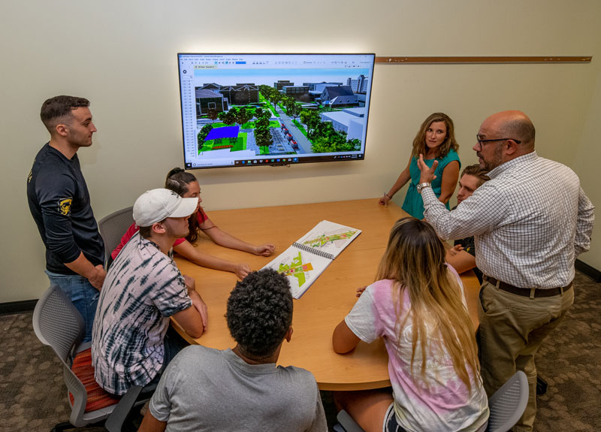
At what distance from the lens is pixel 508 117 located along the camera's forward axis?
1.75 m

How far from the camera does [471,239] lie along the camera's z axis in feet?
7.08

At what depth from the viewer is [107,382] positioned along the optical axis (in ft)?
5.01

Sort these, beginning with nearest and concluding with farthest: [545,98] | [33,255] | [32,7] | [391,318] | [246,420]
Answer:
[246,420], [391,318], [32,7], [33,255], [545,98]

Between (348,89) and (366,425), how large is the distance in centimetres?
217

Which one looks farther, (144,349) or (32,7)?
(32,7)

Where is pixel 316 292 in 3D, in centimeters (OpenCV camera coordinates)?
(8, 38, 190)

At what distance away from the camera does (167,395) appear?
1.12 m

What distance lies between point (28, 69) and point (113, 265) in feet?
5.19

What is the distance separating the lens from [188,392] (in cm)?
105

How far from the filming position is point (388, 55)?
281 cm

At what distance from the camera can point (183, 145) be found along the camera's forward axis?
2615mm

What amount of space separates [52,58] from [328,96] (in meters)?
1.78

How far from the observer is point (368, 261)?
219 centimetres

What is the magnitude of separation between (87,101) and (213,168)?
0.91m

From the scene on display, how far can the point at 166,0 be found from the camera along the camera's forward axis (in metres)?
2.35

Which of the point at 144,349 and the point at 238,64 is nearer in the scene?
the point at 144,349

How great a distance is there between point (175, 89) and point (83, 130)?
0.73m

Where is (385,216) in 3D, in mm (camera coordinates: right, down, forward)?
(630, 6, 2814)

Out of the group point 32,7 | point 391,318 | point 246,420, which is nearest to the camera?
point 246,420

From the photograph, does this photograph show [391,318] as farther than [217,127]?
No

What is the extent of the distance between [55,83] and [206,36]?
984mm

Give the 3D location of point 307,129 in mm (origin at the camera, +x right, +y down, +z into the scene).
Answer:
(53, -642, 2805)
